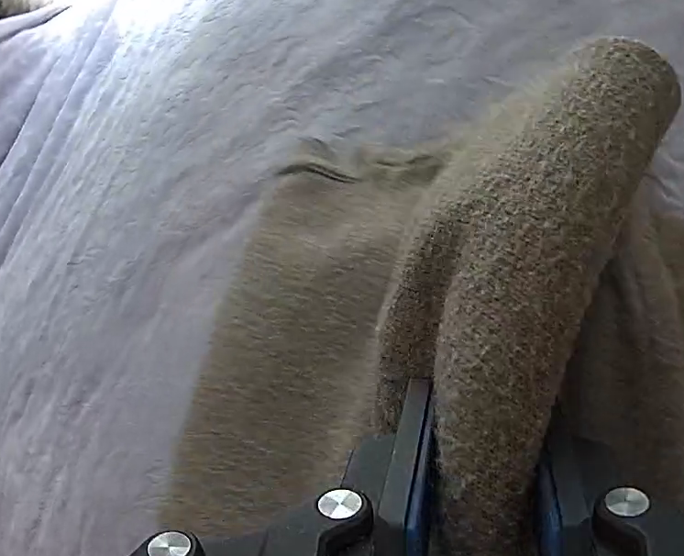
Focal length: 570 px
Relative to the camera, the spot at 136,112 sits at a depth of 26.6 inches.
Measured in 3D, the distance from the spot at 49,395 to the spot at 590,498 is 21.3 inches.
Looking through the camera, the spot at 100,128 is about 30.4 inches away.
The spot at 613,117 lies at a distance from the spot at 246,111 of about 15.2 inches.
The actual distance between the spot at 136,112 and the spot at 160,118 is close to 4.3 inches.
